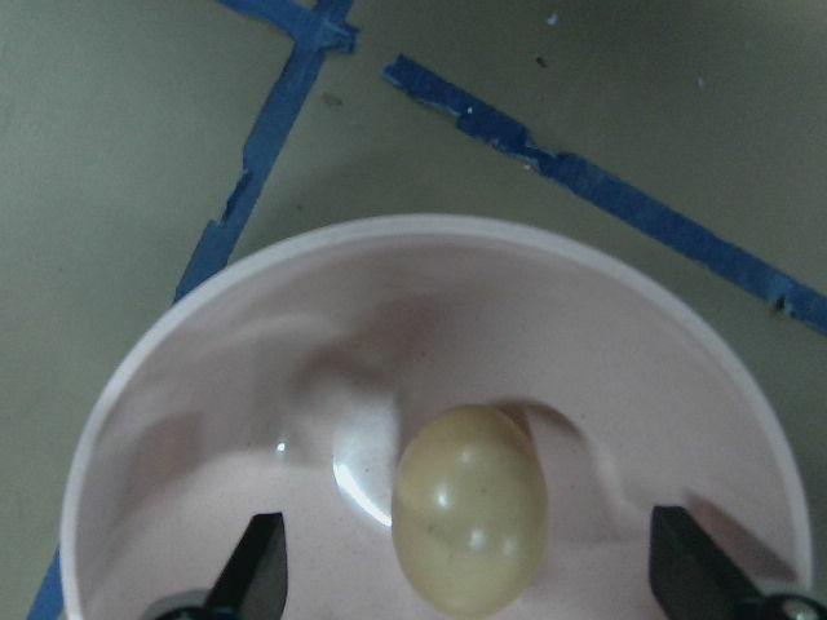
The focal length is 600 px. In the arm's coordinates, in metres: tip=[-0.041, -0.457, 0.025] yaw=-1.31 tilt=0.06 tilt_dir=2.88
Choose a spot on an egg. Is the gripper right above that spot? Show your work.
Egg: pixel (469, 506)
Spot straight below the gripper: (463, 526)
Offset right in the image ~ 0.002 m
Offset up in the image ~ 0.010 m
Image right, in the arm's axes = (cos(yaw), sin(yaw)) = (cos(-1.31), sin(-1.31)) = (0.258, -0.966)
Image up, in the arm's axes = (-sin(yaw), cos(yaw)) = (0.966, 0.258)
Move = offset right * image right + offset up * image up = 0.002 * (0.258, -0.966) + 0.010 * (0.966, 0.258) = (0.010, 0.001) m
New position = tip + move = (-0.041, -0.457) + (0.010, 0.001) = (-0.031, -0.456) m
Length of the move = sqrt(0.010**2 + 0.001**2) = 0.010 m
Lined up (within 0.02 m)? 0.010 < 0.02, so yes
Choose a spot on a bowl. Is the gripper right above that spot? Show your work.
Bowl: pixel (279, 390)
Spot straight below the gripper: (463, 526)
Offset right in the image ~ -0.050 m
Offset up in the image ~ 0.035 m
Image right, in the arm's axes = (cos(yaw), sin(yaw)) = (cos(-1.31), sin(-1.31)) = (0.258, -0.966)
Image up, in the arm's axes = (-sin(yaw), cos(yaw)) = (0.966, 0.258)
Move = offset right * image right + offset up * image up = -0.050 * (0.258, -0.966) + 0.035 * (0.966, 0.258) = (0.021, 0.057) m
New position = tip + move = (-0.041, -0.457) + (0.021, 0.057) = (-0.020, -0.400) m
Length of the move = sqrt(0.021**2 + 0.057**2) = 0.061 m
Lined up (within 0.02 m)? 0.061 >= 0.02, so no
